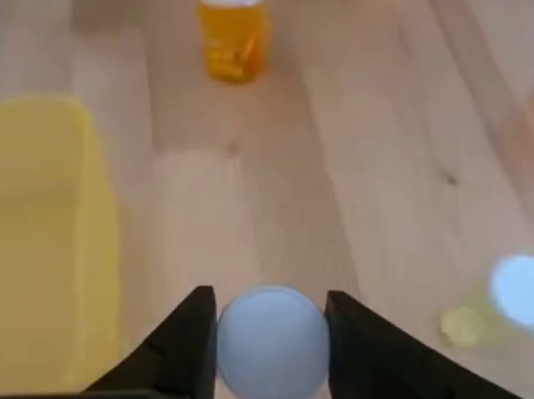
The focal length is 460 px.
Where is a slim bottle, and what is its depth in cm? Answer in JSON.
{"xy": [224, 6], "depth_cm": 22.7}
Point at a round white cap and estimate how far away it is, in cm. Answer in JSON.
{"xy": [271, 331], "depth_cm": 9.9}
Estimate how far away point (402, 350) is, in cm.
7.3
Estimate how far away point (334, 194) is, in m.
0.249
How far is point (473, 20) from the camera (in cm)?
29.5
